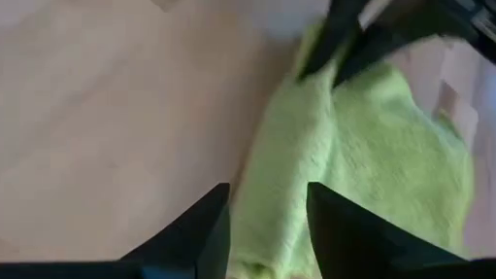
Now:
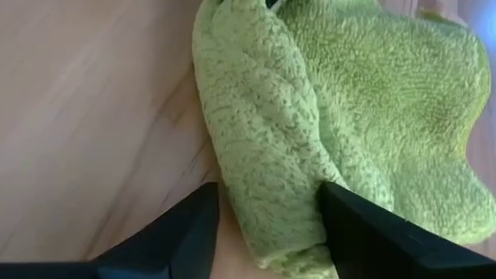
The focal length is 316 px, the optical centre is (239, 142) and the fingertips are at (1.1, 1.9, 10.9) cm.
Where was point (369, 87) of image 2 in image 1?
[390, 170]
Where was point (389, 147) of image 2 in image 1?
[401, 216]
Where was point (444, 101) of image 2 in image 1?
[441, 190]
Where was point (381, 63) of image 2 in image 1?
[400, 151]
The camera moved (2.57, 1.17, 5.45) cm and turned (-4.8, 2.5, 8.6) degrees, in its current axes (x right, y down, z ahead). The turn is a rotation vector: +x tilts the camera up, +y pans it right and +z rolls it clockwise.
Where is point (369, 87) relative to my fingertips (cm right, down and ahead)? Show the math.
In image 1: (390, 170)
Lens distortion: small
Corrected for the turn = (390, 170) rotated by (4.8, -2.5, -8.6) degrees = (374, 122)
Shift in y = 122 − 87 = 35 px
Pixels from centre = 122 − 142 = -20 px
Depth = (focal length × move down − pixels from centre × move ahead) ÷ shift = (316 × 1.17 − (-20) × 5.45) ÷ 35 = (369.72 − (-109)) ÷ 35 = 478.72 ÷ 35 = 13.7 cm
Right of the camera = (x − centre x) × depth ÷ focal length = (369 − 239) × 13.7 ÷ 316 = 5.6 cm
Down from the camera = (y − centre y) × depth ÷ focal length = (87 − 142) × 13.7 ÷ 316 = -2.4 cm
Offset = (right, down, depth) − fingertips = (5.6, -2.4, 13.7) − (1.1, 1.9, 10.9) = (4.5, -4.3, 2.8) cm
Between the fingers? no
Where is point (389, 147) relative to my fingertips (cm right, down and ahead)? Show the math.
In image 1: (401, 216)
Lens distortion: small
Corrected for the turn = (401, 216) rotated by (4.8, -2.5, -8.6) degrees = (389, 164)
Shift in y = 164 − 147 = 17 px
Pixels from centre = 164 − 142 = 22 px
Depth = (focal length × move down − pixels from centre × move ahead) ÷ shift = (316 × 1.17 − 22 × 5.45) ÷ 17 = (369.72 − 119.9) ÷ 17 = 249.82 ÷ 17 = 14.7 cm
Right of the camera = (x − centre x) × depth ÷ focal length = (389 − 239) × 14.7 ÷ 316 = 7.0 cm
Down from the camera = (y − centre y) × depth ÷ focal length = (147 − 142) × 14.7 ÷ 316 = 0.2 cm
Offset = (right, down, depth) − fingertips = (7.0, 0.2, 14.7) − (1.1, 1.9, 10.9) = (5.9, -1.7, 3.8) cm
Between the fingers? no
